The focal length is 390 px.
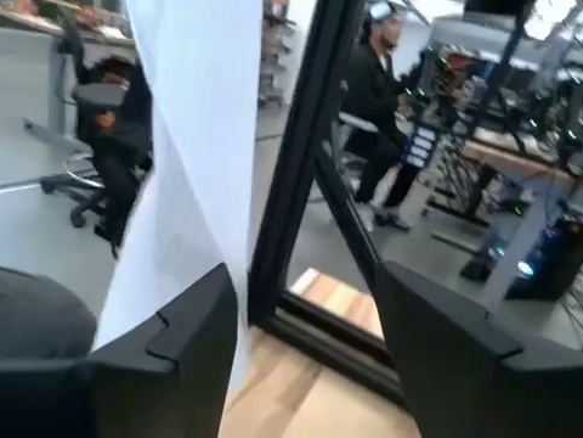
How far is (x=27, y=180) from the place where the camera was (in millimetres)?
1997

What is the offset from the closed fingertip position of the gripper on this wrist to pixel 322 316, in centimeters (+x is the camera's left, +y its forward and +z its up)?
(-3.3, 38.7, -10.5)

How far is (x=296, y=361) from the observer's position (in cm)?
43.9

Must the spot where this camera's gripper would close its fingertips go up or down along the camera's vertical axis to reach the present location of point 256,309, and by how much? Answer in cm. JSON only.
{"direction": "down", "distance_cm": 9.0}

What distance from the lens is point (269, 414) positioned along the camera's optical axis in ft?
1.21

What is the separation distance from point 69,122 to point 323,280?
2538mm

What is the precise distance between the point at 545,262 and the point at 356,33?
2.27m

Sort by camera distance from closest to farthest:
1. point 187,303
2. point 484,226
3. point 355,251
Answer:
point 187,303 < point 355,251 < point 484,226

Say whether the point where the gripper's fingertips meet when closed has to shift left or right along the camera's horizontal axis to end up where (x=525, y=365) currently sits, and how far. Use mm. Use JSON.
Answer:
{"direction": "right", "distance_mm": 29}

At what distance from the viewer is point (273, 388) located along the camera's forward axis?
1.304 feet

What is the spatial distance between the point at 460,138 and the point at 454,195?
1.44 metres

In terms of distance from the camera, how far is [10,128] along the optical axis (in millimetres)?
2540

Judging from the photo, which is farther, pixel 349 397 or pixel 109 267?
pixel 109 267

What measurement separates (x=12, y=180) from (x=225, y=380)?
93.10 inches

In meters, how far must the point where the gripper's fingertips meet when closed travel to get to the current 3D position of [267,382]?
0.33

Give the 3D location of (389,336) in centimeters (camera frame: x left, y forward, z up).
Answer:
(-2.3, 9.6, -2.8)

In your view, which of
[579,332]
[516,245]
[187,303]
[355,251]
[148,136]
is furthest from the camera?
[579,332]

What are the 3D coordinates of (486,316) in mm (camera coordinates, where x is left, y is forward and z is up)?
(-36, 75, -18)

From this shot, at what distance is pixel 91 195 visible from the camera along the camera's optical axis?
1.93 m

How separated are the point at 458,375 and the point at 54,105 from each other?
2.82 m

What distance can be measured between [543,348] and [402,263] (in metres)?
2.30

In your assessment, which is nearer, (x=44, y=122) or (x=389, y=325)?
(x=389, y=325)

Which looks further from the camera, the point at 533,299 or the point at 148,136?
the point at 533,299

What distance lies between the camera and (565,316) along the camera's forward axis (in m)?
2.18

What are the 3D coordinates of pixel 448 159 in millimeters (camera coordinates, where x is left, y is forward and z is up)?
(-700, 1799, 264)

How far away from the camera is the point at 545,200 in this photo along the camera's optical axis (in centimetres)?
163.0

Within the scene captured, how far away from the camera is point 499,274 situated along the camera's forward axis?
184.6cm
